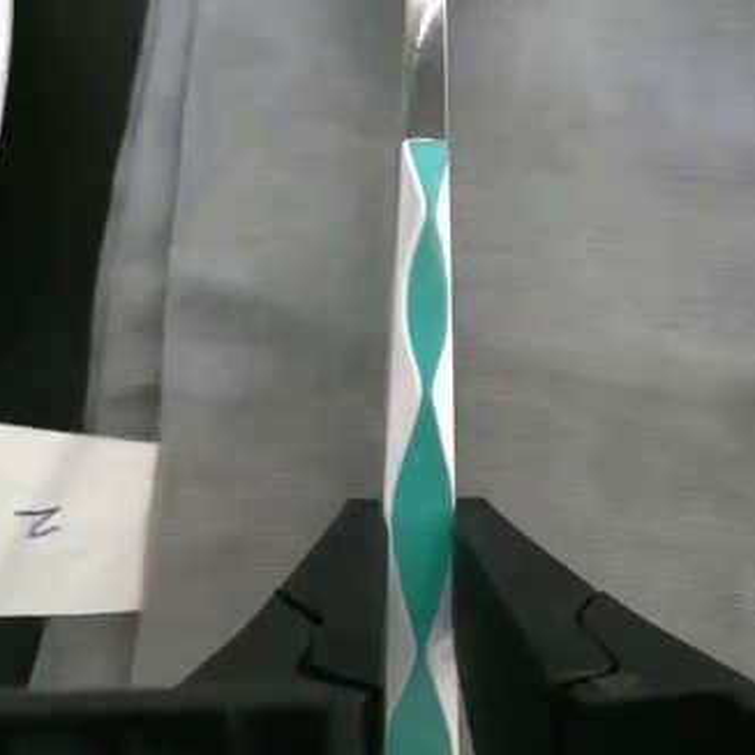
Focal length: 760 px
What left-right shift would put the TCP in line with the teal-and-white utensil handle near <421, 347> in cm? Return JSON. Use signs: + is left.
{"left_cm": 0.2}
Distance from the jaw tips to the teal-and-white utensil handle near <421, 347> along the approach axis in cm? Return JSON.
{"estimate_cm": 0.9}
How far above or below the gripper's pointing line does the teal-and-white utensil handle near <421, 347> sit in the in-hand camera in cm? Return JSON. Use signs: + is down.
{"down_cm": -2.6}
